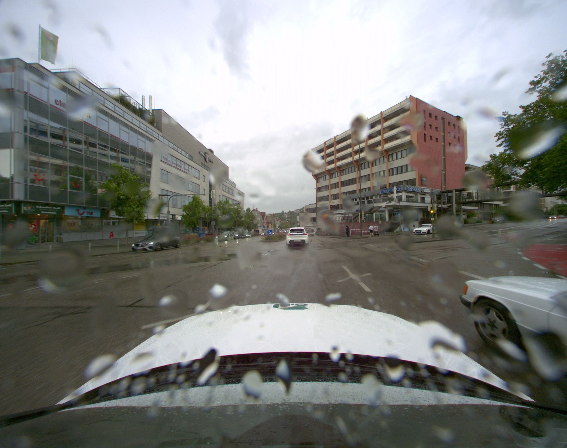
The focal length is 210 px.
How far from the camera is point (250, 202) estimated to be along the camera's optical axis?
72.8ft

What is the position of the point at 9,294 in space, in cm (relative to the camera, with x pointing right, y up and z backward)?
(-699, -178, -534)

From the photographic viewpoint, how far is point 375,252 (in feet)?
36.5

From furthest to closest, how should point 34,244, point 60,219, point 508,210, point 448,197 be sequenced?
point 508,210 → point 448,197 → point 60,219 → point 34,244

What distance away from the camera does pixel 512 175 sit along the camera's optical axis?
19.6m

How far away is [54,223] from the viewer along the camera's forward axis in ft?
73.4

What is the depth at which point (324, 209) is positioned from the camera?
252 ft

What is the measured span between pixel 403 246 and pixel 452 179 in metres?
56.8

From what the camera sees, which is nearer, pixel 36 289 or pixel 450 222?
pixel 36 289

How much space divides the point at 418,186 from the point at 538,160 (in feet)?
105

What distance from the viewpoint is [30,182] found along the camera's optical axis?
61.5 ft

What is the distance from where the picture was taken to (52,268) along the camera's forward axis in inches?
375

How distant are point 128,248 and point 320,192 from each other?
2596 inches

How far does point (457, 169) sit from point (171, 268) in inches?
2861

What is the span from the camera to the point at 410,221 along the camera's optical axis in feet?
136

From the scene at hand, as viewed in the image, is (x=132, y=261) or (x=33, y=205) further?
(x=33, y=205)

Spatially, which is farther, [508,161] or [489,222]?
[489,222]

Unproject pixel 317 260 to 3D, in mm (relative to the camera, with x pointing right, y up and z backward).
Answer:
(1275, -1587, -8969)

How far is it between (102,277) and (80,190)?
2610cm

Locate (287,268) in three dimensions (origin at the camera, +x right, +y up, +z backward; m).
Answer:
(0.00, -1.61, -7.57)

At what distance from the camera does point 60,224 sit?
908 inches

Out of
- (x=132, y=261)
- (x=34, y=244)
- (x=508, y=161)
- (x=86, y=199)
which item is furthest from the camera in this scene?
(x=86, y=199)

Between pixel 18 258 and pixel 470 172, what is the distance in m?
100
